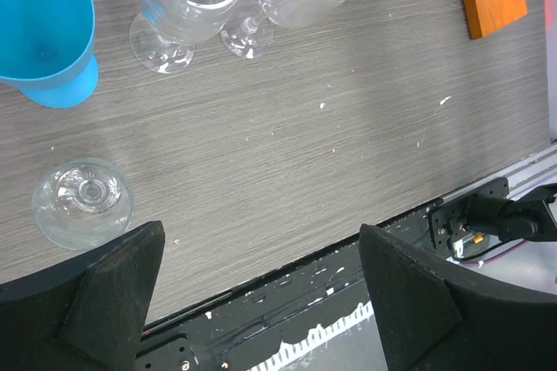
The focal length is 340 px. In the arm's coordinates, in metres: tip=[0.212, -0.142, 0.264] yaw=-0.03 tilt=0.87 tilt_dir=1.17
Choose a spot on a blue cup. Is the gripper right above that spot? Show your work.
Blue cup: at (30, 39)
Going straight down, the gripper lands at: (173, 187)
Gap right in the image ≈ -0.118 m
Gap up in the image ≈ 0.125 m
Image right, in the arm's axes = (cos(yaw), sin(yaw)) = (cos(-0.03), sin(-0.03)) = (1.000, -0.030)
Image up, in the arm's axes = (-sin(yaw), cos(yaw)) = (0.030, 1.000)
Move = gap right * image right + gap up * image up = -0.118 * (1.000, -0.030) + 0.125 * (0.030, 1.000) = (-0.114, 0.129) m
Goal = tip + move = (0.212, -0.142) + (-0.114, 0.129) = (0.098, -0.013) m
Length of the move = sqrt((-0.114)^2 + 0.129^2) = 0.172 m
Lined up (within 0.02 m)? 0.172 >= 0.02, so no
